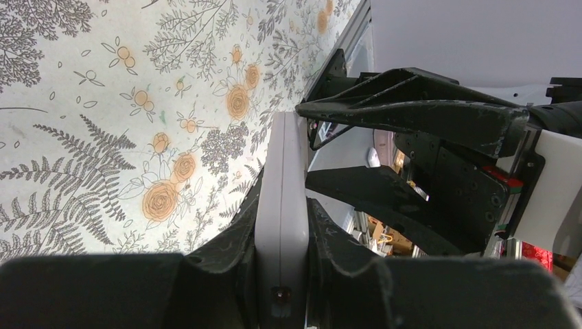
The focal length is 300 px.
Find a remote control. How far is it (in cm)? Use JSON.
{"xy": [281, 205], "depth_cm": 9.5}
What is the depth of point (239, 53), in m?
0.34
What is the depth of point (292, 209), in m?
0.09
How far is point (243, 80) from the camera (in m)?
0.36
